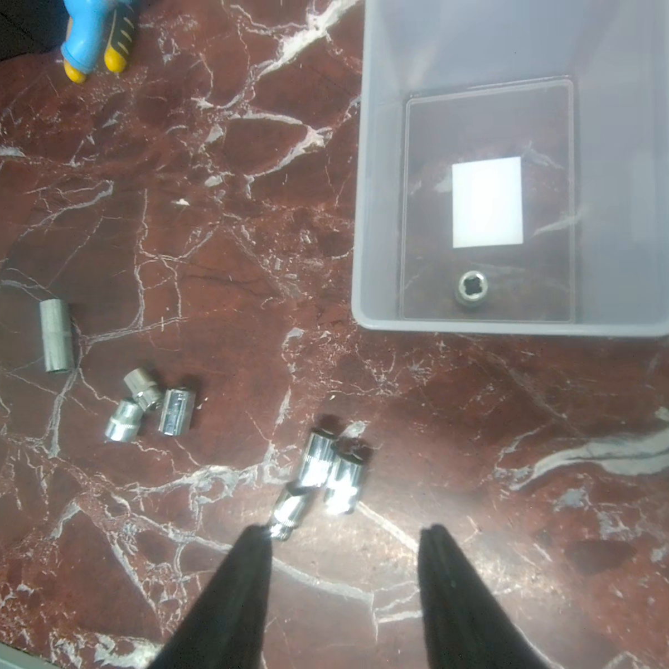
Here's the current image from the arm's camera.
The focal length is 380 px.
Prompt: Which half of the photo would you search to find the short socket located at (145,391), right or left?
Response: left

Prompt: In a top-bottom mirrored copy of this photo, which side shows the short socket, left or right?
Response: left

